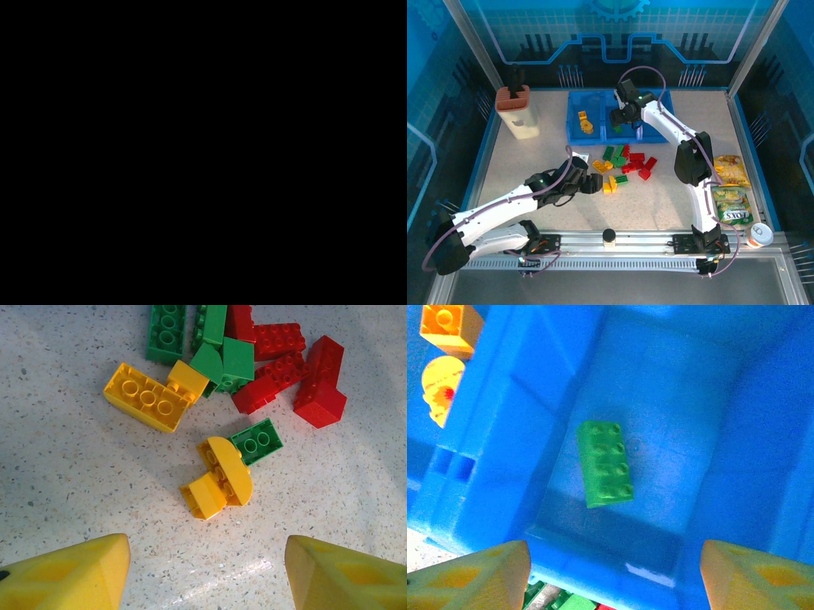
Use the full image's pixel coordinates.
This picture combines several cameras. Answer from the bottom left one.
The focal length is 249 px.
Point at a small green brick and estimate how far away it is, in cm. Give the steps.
Location: (256, 439)
Edge pixels: (247, 427), (263, 457)
Span in the image = sqrt((263 - 247)^2 + (457 - 427)^2) = 34 px
True span ≈ 3.1 cm
Depth = focal length * true span / span in the image = 249 * 3.1 / 34 = 22.7 cm
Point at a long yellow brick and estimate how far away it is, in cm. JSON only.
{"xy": [145, 399], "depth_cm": 20.6}
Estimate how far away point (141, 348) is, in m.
0.23
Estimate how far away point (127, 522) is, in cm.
20.2
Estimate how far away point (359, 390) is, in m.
0.32
